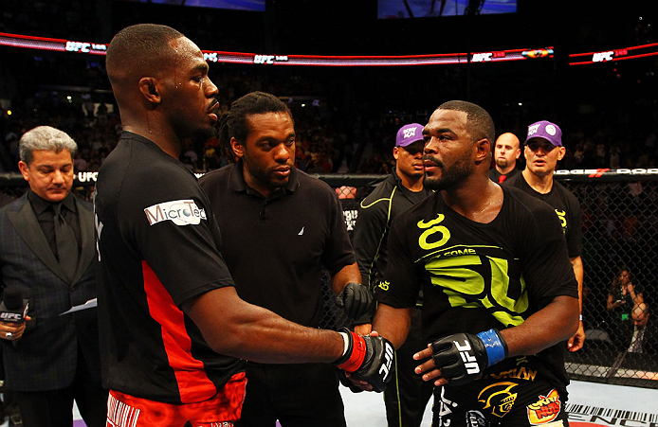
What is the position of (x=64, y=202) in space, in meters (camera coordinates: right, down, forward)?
(-1.19, -0.05, 2.72)

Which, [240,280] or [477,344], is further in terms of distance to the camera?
[240,280]

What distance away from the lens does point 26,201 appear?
105 inches

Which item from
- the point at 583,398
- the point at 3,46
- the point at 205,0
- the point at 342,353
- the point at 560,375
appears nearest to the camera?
the point at 342,353

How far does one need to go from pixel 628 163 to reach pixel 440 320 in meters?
11.1

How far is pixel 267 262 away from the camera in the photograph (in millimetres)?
2221

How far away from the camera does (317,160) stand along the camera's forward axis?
43.8ft

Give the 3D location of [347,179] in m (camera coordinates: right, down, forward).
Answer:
(0.14, -0.25, 4.45)

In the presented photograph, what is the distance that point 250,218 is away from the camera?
7.46 ft

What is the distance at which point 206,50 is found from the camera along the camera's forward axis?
1725cm

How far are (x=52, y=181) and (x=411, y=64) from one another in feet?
55.8

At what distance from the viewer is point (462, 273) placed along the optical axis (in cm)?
201

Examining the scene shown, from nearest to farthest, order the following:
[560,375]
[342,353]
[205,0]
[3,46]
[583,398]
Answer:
[342,353] → [560,375] → [583,398] → [3,46] → [205,0]

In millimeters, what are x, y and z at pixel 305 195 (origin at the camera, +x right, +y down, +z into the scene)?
(-91, -71, 2371)

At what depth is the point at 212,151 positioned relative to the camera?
1188 cm

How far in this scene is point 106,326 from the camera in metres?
1.52

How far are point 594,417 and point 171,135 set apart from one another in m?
3.49

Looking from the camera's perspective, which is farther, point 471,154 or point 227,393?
point 471,154

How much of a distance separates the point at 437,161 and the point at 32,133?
1.71 meters

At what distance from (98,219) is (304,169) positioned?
33.4 ft

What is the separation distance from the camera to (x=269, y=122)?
233cm

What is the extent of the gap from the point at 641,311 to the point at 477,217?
135 inches

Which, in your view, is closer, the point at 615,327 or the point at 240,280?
the point at 240,280
